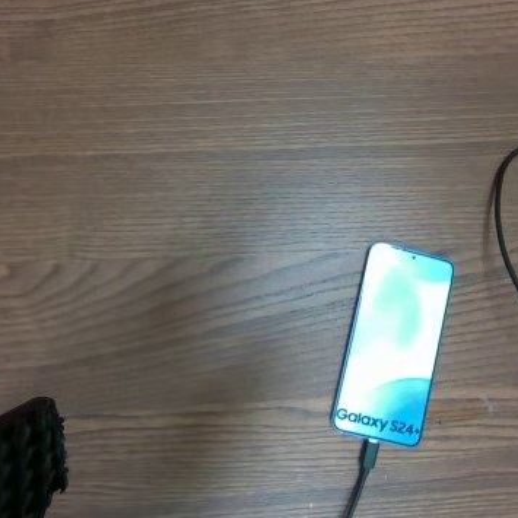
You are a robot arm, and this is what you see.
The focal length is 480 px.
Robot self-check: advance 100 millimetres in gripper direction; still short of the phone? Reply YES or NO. YES
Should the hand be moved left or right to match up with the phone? right
